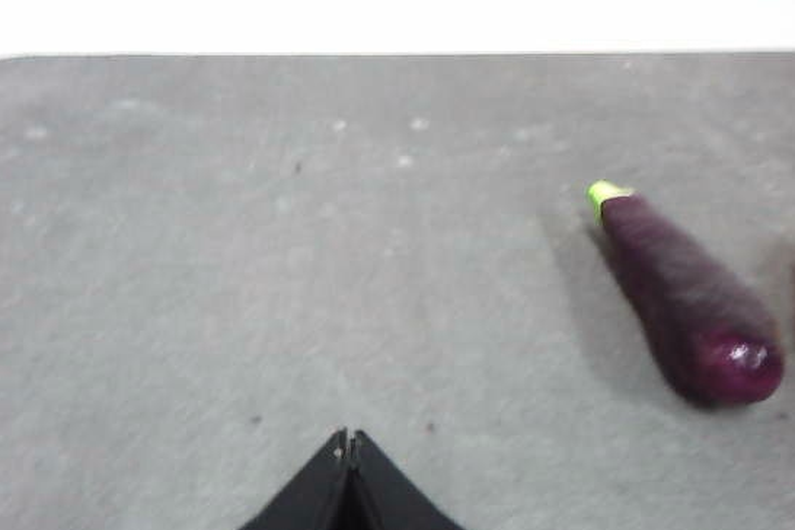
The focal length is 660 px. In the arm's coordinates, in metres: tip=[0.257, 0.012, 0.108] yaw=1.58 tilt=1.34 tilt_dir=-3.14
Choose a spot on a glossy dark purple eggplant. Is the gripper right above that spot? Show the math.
Glossy dark purple eggplant: pixel (687, 297)
Spot straight below the gripper: below the picture
Gap right in the picture ≈ 0.149 m
Gap up in the picture ≈ 0.151 m
Picture right, in the arm's axes = (cos(yaw), sin(yaw)) = (cos(1.58), sin(1.58)) = (-0.009, 1.000)
Picture up, in the arm's axes = (-sin(yaw), cos(yaw)) = (-1.000, -0.009)
Move = gap right * picture right + gap up * picture up = 0.149 * (-0.009, 1.000) + 0.151 * (-1.000, -0.009) = (-0.152, 0.148) m
Goal = tip + move = (0.257, 0.012) + (-0.152, 0.148) = (0.105, 0.160) m
Length of the move = sqrt((-0.152)^2 + 0.148^2) = 0.212 m
Lined up (within 0.02 m)? 0.212 >= 0.02, so no
